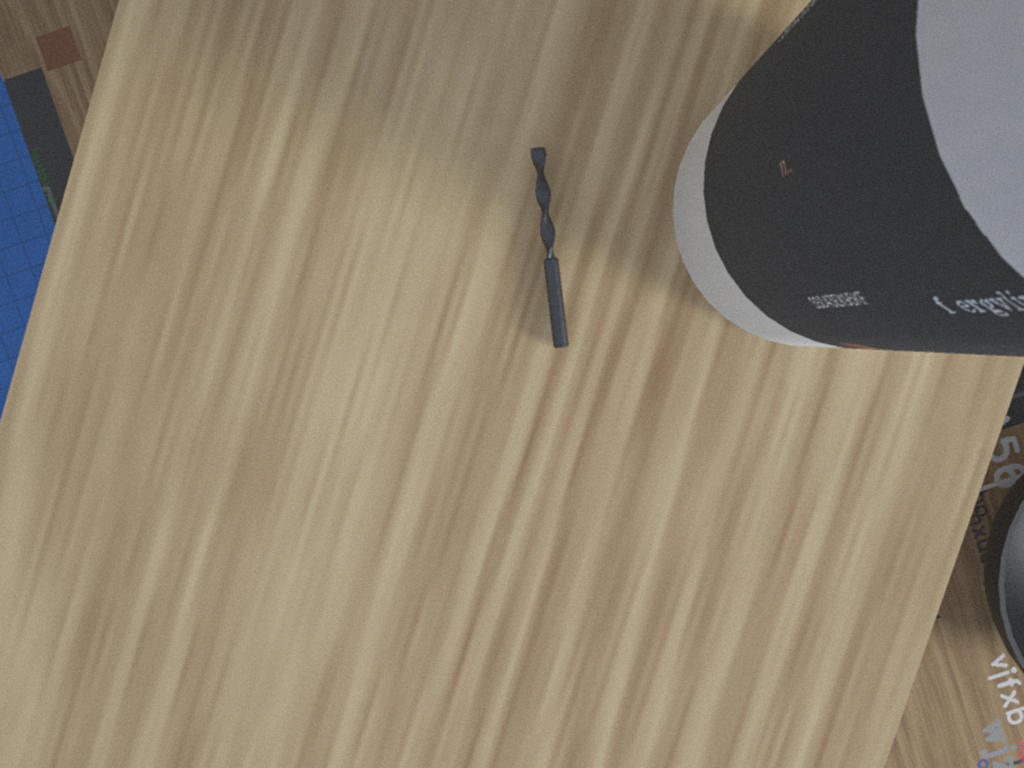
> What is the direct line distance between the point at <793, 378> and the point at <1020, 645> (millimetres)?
421mm.
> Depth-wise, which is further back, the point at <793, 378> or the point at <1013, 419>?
The point at <1013, 419>.
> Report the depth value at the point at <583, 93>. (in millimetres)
246mm.
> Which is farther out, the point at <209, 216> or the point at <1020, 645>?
The point at <1020, 645>.
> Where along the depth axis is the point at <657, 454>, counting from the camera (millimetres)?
252mm.
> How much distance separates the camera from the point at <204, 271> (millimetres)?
249mm.
